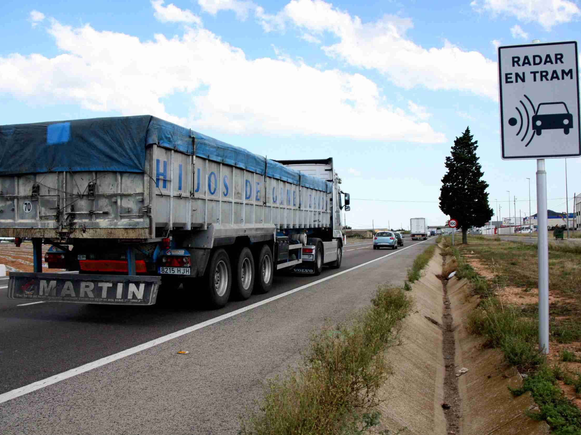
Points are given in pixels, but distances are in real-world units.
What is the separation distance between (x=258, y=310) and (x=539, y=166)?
19.5 ft

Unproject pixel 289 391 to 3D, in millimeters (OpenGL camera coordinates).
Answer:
(-6, -1306, -3664)

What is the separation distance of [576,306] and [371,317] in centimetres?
483

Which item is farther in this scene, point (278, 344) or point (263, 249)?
point (263, 249)

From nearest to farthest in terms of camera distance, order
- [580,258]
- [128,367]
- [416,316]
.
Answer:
[128,367] < [416,316] < [580,258]

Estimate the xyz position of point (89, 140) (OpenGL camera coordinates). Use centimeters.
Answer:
(-324, 124, -788)

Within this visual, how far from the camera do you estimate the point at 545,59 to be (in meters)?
5.05

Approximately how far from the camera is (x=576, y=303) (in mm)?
9663

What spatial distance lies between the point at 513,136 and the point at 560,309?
214 inches

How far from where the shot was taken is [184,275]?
8.22m

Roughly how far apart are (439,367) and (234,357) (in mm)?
3208

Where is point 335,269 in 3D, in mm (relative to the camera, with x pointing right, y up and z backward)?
(1780, -2089, -19401)

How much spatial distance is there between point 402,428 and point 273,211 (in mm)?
8845

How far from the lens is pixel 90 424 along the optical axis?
3.89m

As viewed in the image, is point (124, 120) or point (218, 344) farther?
point (124, 120)

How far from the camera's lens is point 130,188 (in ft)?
24.9

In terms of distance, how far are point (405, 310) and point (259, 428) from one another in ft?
17.7

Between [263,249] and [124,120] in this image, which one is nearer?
[124,120]

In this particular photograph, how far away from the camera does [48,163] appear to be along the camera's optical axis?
8043 millimetres

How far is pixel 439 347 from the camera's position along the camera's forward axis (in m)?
8.41

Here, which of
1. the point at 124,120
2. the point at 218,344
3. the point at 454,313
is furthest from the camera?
the point at 454,313

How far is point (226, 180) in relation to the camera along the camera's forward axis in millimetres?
9988

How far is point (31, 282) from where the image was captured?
26.7 feet
